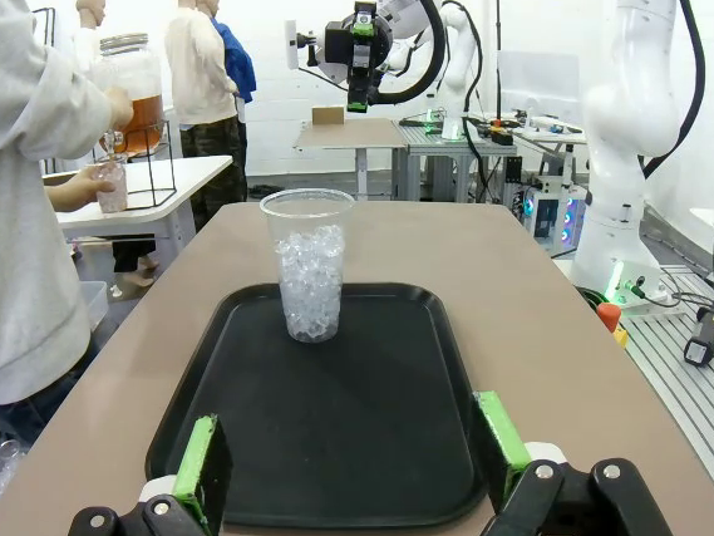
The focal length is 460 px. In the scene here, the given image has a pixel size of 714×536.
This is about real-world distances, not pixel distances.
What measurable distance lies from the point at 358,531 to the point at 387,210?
0.650 meters

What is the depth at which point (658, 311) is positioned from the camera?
0.718 meters

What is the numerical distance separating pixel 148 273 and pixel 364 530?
8.555ft

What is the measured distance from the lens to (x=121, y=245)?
93.01 inches

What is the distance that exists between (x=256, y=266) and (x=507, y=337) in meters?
0.363

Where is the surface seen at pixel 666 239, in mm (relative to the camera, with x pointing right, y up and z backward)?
(2611, 241, -3214)

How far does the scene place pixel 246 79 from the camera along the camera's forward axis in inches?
95.83

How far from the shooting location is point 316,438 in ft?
1.167

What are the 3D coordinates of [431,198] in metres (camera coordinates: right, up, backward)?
(0.486, 0.451, -2.935)

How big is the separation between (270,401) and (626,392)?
1.143 ft

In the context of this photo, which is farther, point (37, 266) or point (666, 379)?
point (666, 379)

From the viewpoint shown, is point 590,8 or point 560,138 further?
point 590,8

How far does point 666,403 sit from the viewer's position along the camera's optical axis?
0.521 m

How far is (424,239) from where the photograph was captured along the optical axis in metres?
0.739

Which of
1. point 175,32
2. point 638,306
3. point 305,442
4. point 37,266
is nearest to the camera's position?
point 305,442

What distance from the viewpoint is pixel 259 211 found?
0.873 meters

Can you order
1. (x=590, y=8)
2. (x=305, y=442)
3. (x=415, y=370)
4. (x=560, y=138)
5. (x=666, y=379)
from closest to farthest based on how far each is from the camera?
(x=305, y=442) → (x=415, y=370) → (x=666, y=379) → (x=560, y=138) → (x=590, y=8)

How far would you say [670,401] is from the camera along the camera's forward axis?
0.523m

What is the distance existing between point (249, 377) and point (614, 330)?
501mm

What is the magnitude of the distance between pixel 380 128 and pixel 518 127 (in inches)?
32.84

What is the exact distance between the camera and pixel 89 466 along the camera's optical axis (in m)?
0.310

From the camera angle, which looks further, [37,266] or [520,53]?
[520,53]

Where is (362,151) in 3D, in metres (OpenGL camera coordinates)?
(0.031, 0.657, -2.513)
